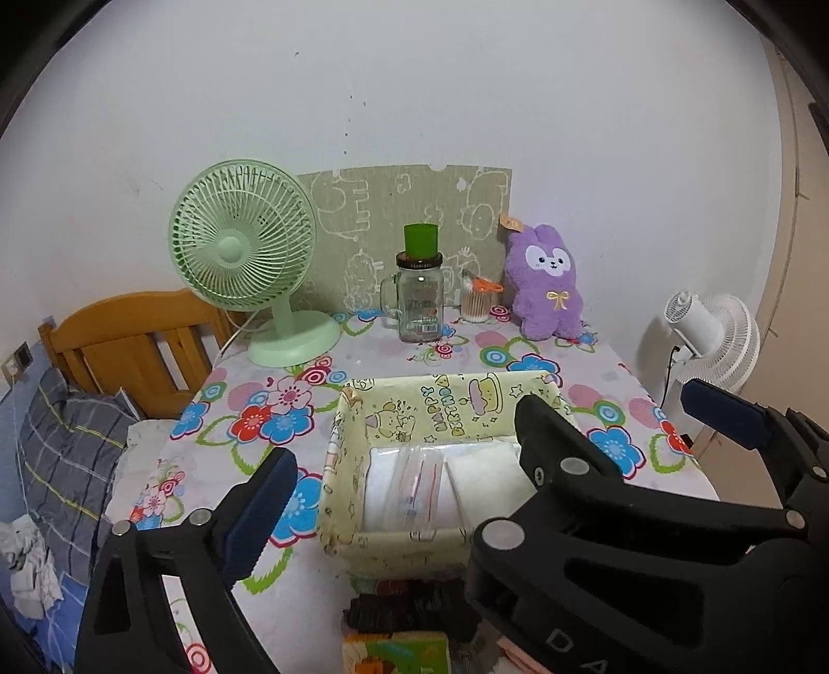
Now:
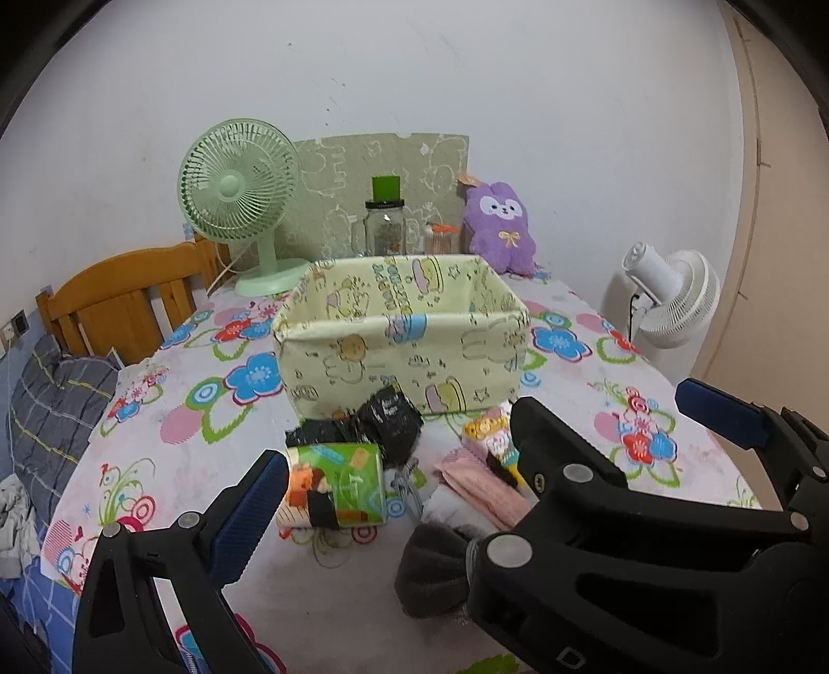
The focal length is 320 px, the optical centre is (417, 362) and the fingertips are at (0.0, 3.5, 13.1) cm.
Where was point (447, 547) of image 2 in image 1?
out of view
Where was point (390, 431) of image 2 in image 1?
[453, 614]
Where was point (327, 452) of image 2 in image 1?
[397, 649]
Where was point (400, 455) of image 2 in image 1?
[464, 634]
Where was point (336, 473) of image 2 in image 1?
[407, 666]
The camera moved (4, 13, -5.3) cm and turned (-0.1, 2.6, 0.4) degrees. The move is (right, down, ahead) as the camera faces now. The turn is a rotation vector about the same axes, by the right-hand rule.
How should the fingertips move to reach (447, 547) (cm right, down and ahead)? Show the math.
Match in image 1: out of view, so can't triangulate
Depth ≈ 15.0 cm
Right of the camera ≈ 1.6 cm
Down from the camera ≈ 9.9 cm
From the fingertips = (right, down, depth) - fingertips = (1.6, 9.9, 15.0) - (0.0, 3.5, 13.1) = (1.6, 6.4, 1.9) cm
Between the fingers? no
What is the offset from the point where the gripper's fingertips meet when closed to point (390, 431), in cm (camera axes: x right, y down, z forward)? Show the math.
Match in image 1: (453, 614)
Lens distortion: too large to triangulate
Depth ≈ 21.8 cm
Right of the camera = (x - centre x) * depth / focal length = (390 - 417) * 21.8 / 320 = -1.8 cm
Down from the camera = (y - centre y) * depth / focal length = (431 - 362) * 21.8 / 320 = 4.7 cm
From the fingertips = (right, down, depth) - fingertips = (-1.8, 4.7, 21.8) - (0.0, 3.5, 13.1) = (-1.8, 1.2, 8.7) cm
Between the fingers? no
